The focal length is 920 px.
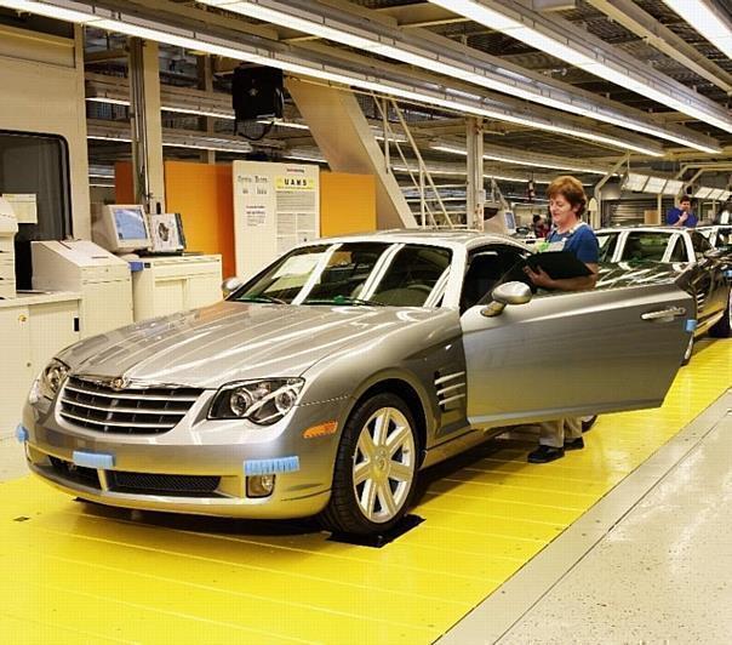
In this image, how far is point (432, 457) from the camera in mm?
4398

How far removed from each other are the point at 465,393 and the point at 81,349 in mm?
1864

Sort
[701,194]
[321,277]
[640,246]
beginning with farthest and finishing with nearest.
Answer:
[701,194]
[640,246]
[321,277]

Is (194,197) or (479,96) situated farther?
(479,96)

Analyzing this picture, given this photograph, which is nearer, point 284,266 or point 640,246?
point 284,266

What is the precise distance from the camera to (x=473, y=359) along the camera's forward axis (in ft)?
14.9

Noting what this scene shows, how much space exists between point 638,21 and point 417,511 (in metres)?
5.80

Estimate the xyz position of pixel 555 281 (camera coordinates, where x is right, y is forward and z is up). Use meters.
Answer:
(1.04, 5.07, 0.22)

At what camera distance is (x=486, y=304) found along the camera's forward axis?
4.73 metres

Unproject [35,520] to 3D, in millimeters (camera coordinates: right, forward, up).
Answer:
(-1599, 4477, -959)

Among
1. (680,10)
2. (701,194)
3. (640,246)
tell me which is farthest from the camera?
(701,194)

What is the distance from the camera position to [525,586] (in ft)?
11.7

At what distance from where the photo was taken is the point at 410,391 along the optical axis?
4.23m

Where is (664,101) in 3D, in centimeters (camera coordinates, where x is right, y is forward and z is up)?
(383, 1187, 284)

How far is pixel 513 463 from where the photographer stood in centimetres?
543

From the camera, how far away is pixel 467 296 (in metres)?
4.86

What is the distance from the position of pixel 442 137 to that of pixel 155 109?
30.2 ft

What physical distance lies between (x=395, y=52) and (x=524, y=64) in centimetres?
436

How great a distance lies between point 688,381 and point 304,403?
548 cm

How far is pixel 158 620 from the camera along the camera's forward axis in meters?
3.31

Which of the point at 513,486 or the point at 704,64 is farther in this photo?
the point at 704,64

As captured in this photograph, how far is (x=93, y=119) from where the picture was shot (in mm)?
15070

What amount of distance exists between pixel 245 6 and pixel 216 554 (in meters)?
3.88
